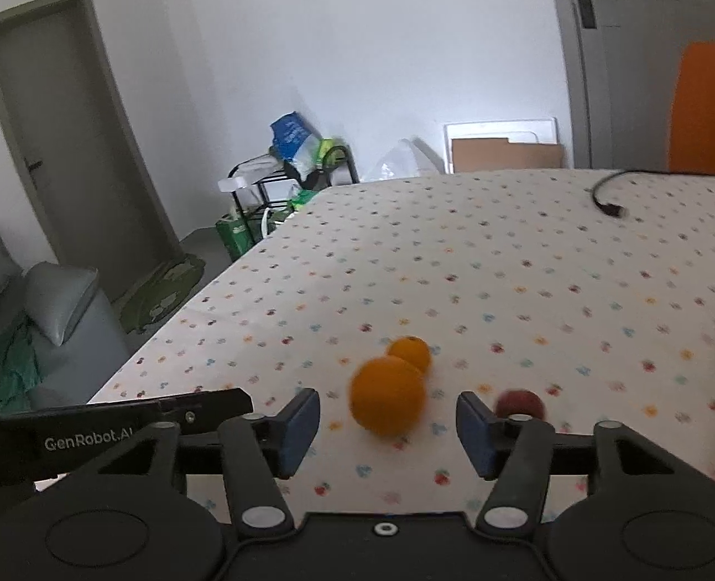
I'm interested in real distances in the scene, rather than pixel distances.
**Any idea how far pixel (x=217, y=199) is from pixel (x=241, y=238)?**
45.8 cm

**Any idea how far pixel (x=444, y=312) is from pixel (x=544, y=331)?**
6.9 cm

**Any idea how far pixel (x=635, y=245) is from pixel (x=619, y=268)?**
3.7 cm

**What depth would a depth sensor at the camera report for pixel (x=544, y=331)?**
22.6 cm

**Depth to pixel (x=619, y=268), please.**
24.9 cm

